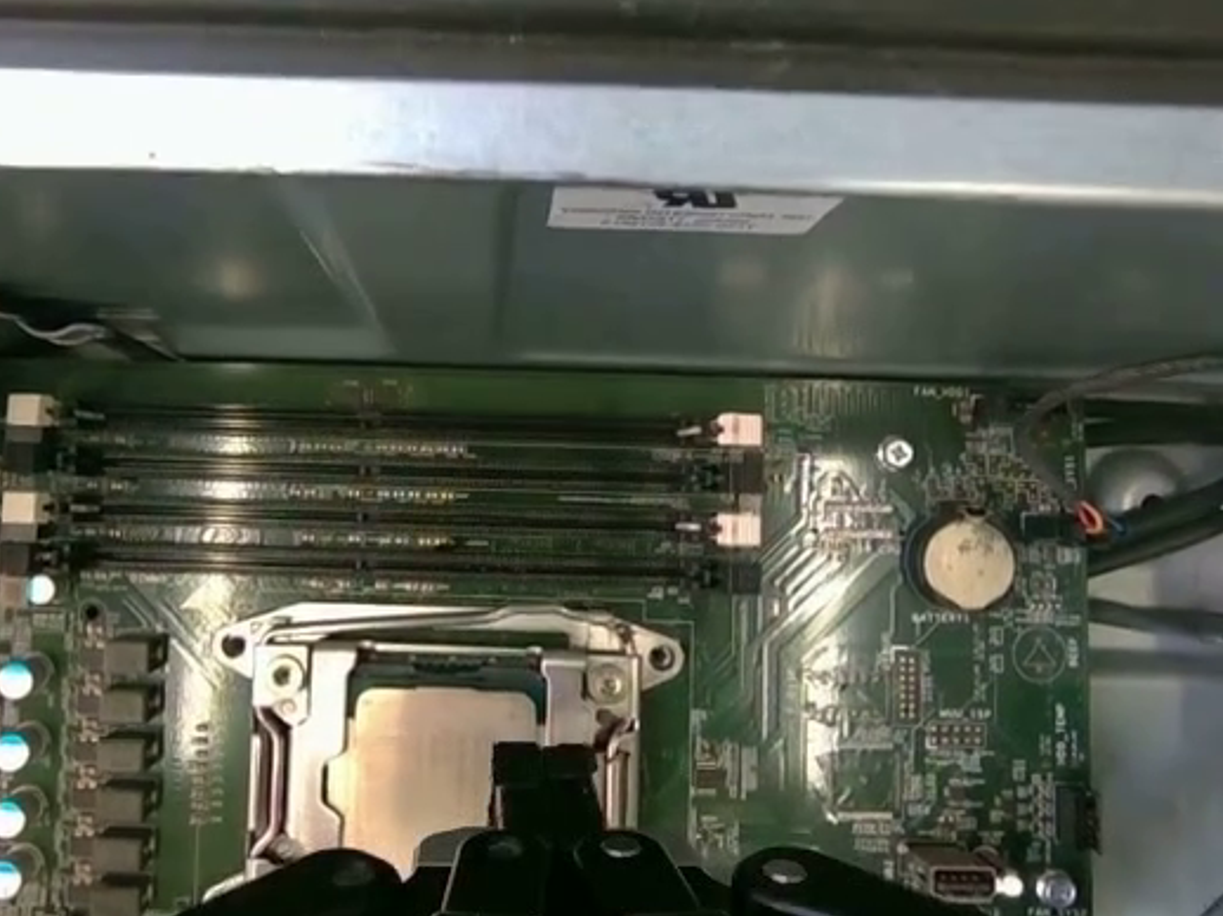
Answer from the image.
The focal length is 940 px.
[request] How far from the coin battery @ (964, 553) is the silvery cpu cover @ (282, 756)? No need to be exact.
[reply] about 15 cm
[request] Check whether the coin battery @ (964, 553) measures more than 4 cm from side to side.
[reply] no
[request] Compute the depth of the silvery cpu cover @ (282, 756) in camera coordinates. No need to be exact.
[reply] about 20 cm
